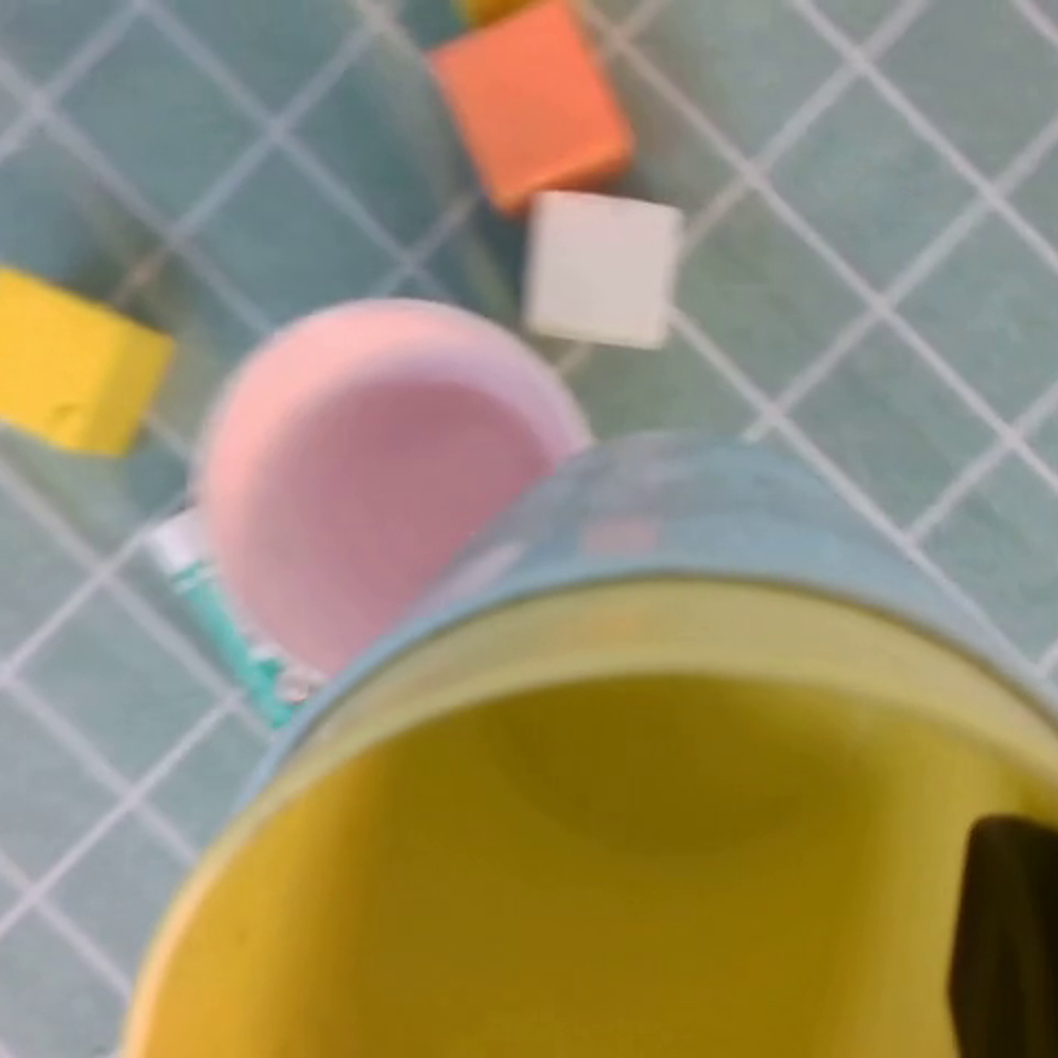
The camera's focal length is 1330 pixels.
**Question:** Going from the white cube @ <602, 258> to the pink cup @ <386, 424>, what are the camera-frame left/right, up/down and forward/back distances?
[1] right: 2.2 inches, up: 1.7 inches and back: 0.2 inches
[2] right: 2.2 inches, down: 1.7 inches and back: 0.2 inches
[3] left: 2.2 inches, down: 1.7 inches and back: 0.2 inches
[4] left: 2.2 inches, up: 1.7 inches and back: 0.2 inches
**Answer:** 3

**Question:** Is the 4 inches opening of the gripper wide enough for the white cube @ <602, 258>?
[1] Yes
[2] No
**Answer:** 1

